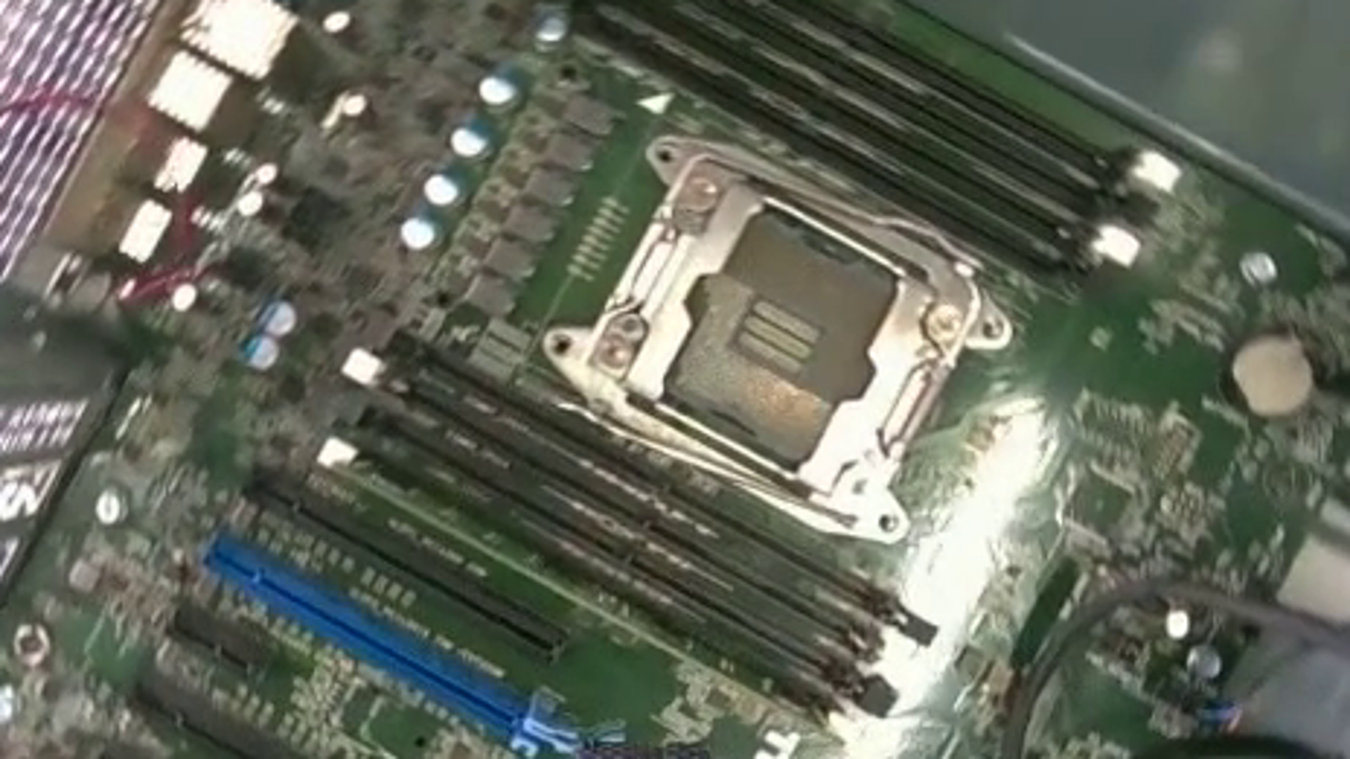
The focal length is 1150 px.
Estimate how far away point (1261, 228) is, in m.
0.295
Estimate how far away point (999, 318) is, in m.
0.294
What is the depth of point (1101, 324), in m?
0.295
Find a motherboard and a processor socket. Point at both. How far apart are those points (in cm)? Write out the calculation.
Motherboard: pixel (656, 344), depth ≈ 29.0 cm
Processor socket: pixel (784, 330), depth ≈ 29.5 cm
Difference in the image plane ≈ 3.3 cm
Depth difference = 29.5 - 29.0 = 0.5 cm
Total distance = √(difference in the image plane² + depth difference²) = √(3.3² + 0.5²) = 3.3 cm
